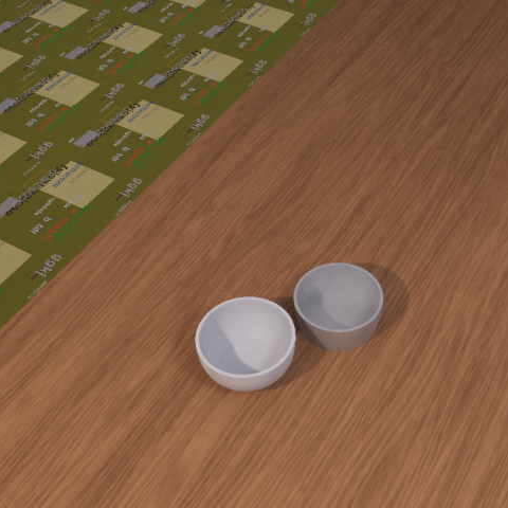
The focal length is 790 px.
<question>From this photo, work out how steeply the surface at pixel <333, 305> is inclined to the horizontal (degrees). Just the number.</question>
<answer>0</answer>
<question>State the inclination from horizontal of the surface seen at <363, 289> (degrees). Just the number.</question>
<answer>82</answer>
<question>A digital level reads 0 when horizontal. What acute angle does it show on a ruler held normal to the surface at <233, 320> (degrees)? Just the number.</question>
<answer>18</answer>
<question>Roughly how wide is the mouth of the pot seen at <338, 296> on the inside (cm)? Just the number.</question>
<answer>12</answer>
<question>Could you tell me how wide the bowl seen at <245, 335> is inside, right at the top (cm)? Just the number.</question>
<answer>12</answer>
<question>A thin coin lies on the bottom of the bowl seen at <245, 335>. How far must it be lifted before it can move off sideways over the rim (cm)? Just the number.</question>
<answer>6</answer>
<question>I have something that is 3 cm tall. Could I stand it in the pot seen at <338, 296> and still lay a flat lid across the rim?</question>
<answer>yes</answer>
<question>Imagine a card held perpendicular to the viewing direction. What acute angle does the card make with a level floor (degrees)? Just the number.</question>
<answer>43</answer>
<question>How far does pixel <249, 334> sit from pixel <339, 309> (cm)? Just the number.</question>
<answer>14</answer>
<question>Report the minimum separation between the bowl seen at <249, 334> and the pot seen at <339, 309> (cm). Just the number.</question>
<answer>2</answer>
